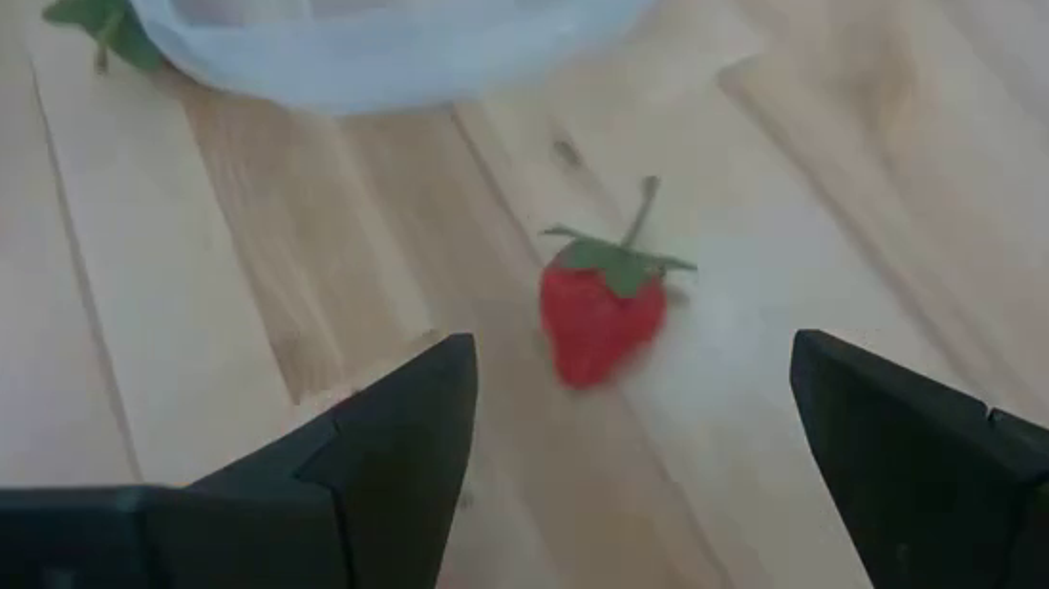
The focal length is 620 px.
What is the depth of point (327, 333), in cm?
17.5
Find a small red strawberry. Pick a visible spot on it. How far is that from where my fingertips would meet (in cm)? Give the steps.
Where the fingertips would meet: pixel (638, 355), depth ≈ 10.9 cm
Small red strawberry: pixel (600, 314), depth ≈ 15.9 cm
Ahead = object depth − fingertip depth = 15.9 − 10.9 = 5.0 cm
Right of the fingertips ≈ -0.5 cm
Down from the fingertips ≈ -0.2 cm
Distance = √(ahead² + right² + down²) = √(5.0² + (-0.5)² + (-0.2)²) = 5.0 cm
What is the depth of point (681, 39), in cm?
20.1
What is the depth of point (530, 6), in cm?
15.4
